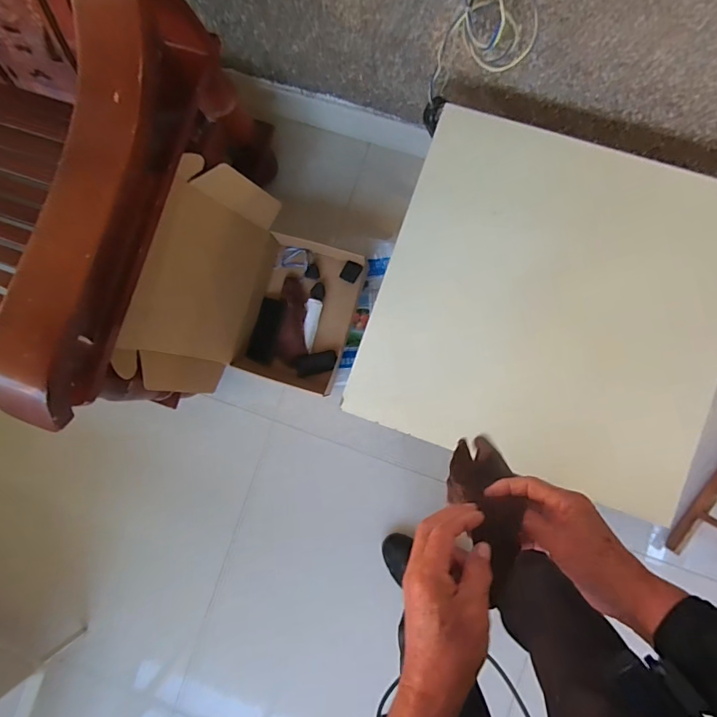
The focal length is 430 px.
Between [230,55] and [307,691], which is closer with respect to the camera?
[230,55]

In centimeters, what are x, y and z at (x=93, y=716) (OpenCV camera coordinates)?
(-83.7, 113.1, 136.7)

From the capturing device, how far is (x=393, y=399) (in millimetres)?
793

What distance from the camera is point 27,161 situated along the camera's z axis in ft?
3.195

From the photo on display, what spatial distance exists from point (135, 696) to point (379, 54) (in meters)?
2.074

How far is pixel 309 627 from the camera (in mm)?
1231

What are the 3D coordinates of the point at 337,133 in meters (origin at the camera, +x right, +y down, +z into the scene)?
(-0.055, -0.602, 1.157)

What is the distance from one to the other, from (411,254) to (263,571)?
96.8 cm

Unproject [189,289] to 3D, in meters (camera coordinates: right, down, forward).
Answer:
(-0.366, -0.150, 0.936)

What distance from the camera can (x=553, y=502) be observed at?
16.28 inches

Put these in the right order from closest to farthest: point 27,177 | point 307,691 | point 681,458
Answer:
1. point 681,458
2. point 27,177
3. point 307,691

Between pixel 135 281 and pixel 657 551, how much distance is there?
4.177ft

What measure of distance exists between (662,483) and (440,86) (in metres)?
0.837

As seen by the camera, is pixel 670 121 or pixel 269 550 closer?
pixel 670 121

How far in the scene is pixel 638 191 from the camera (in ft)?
2.395

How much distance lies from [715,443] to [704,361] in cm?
44.3

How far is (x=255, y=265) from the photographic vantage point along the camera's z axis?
1.086m

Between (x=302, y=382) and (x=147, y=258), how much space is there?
0.459 meters

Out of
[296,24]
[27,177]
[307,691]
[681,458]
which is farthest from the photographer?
[307,691]

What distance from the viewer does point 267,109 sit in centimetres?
114.2

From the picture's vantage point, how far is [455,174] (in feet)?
2.521

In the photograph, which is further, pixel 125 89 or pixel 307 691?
pixel 307 691

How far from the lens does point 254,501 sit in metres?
1.188
